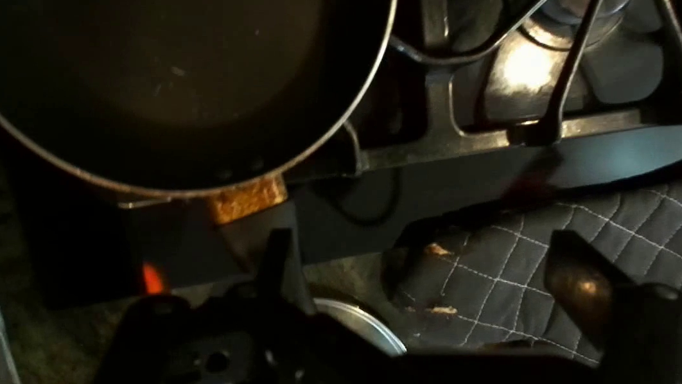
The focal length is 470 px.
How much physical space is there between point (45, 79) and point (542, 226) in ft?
1.05

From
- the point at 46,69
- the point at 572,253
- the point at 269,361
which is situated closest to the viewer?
the point at 269,361

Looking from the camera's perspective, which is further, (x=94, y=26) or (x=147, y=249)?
(x=147, y=249)

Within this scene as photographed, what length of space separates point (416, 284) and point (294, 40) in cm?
18.2

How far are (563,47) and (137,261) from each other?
337 mm

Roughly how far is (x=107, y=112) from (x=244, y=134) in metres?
0.07

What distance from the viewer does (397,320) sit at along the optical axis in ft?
1.21

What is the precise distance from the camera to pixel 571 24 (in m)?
0.33

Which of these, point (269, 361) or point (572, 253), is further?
point (572, 253)

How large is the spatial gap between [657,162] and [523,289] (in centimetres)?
15.4

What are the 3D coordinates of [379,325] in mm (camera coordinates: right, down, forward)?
(29, 103, 361)

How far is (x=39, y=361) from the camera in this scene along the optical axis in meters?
0.33

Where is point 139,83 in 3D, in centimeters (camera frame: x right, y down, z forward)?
(-10.9, -5.8, 25.1)

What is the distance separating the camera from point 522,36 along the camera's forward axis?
1.111 ft

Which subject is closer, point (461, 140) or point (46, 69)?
point (46, 69)

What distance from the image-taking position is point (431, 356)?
0.09m

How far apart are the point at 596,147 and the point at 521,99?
0.08 metres

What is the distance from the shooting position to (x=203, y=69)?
255 millimetres

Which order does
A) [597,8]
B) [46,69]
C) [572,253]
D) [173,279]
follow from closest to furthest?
1. [572,253]
2. [46,69]
3. [597,8]
4. [173,279]

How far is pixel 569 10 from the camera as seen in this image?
0.32m

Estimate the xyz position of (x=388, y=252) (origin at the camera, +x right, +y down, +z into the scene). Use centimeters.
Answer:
(3.6, 4.6, 35.7)

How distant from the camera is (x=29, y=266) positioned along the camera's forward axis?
0.31 meters

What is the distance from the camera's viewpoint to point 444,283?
329 millimetres
